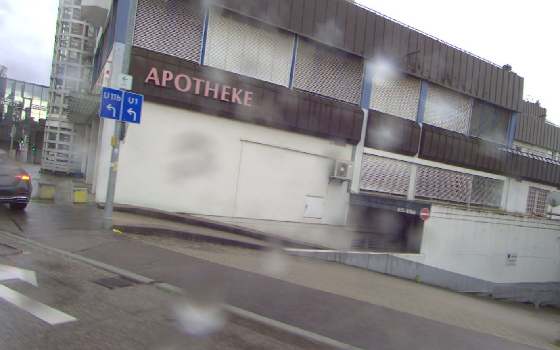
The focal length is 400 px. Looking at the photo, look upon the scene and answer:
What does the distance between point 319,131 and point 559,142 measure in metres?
28.7

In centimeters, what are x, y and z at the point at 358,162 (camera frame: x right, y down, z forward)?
(345, -54, 1751)

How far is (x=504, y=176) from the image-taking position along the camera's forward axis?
73.8 ft

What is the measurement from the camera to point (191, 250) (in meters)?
8.27

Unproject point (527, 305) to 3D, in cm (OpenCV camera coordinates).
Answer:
(1057, 536, 1654)

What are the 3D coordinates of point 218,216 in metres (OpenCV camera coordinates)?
(-2.26, 1.48, 14.75)

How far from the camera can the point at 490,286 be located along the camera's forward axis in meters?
15.3

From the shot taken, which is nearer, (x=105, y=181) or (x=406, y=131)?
(x=105, y=181)

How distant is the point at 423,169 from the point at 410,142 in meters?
1.70

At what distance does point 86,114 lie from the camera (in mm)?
18038

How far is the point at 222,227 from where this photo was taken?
14.0 m

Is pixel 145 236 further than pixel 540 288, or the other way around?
pixel 540 288

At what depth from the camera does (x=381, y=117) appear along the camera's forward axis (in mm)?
17590

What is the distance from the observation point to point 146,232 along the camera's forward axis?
9019 millimetres

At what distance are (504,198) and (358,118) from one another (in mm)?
11840

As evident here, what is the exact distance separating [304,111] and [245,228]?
5.03 meters

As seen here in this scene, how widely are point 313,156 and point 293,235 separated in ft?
10.8

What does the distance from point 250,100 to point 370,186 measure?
685 centimetres

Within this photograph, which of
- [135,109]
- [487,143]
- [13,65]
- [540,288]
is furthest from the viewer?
[487,143]

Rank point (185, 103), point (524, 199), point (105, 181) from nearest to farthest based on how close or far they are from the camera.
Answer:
point (105, 181)
point (185, 103)
point (524, 199)

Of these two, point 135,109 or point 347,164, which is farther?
point 347,164

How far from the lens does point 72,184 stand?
19.1 meters

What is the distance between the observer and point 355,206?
17643 mm
